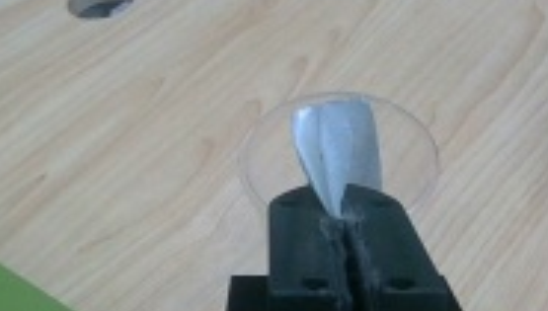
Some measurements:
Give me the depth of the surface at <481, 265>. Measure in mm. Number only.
306
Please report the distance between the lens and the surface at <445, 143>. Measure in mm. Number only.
364
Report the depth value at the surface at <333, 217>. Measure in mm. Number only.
114
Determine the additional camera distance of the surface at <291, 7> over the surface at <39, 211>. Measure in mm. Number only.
118
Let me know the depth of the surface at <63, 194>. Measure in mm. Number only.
353
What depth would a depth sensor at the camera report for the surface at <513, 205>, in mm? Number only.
330
